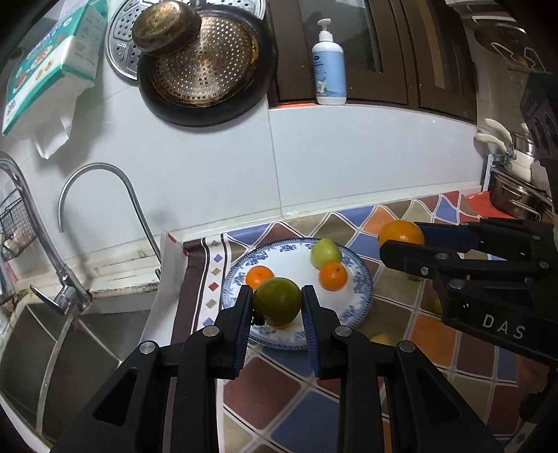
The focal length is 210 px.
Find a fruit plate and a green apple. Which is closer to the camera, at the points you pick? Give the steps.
Fruit plate: at (287, 258), depth: about 36.6 cm
Green apple: at (324, 252), depth: about 31.2 cm
Compare the depths: 31.2 < 36.6
Closer to the camera: green apple
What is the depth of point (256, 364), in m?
0.21
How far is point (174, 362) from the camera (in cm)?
6.4
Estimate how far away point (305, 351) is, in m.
0.22
